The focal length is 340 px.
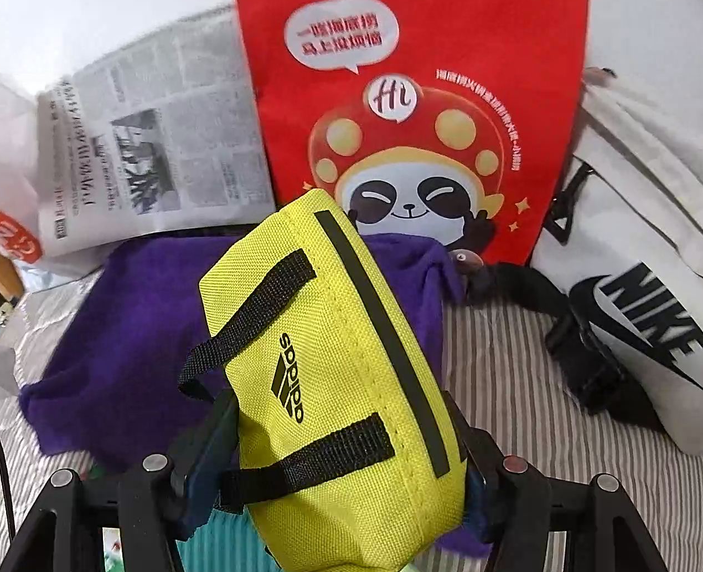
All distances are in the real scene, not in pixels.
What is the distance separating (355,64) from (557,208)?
18.0 centimetres

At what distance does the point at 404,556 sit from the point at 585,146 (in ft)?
0.86

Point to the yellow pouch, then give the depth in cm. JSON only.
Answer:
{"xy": [329, 374], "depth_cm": 8.4}

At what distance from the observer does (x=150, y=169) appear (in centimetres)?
26.6

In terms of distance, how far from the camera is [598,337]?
20.8 centimetres

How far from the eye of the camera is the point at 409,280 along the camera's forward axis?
0.28 metres

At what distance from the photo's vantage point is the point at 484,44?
162 mm

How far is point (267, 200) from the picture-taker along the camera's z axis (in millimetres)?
282

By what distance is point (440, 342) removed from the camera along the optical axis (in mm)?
222

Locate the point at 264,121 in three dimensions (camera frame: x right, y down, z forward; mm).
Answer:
(-64, -126, 232)

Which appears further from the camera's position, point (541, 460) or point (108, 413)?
point (108, 413)

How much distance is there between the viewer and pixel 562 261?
235mm

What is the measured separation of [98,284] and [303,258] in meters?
0.31

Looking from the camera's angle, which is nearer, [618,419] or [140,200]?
[618,419]

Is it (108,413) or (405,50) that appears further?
(108,413)

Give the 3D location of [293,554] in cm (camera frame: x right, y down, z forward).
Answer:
(-1.6, 7.6, 7.4)

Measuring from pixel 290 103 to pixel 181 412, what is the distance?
243mm

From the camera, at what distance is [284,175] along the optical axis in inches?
10.42
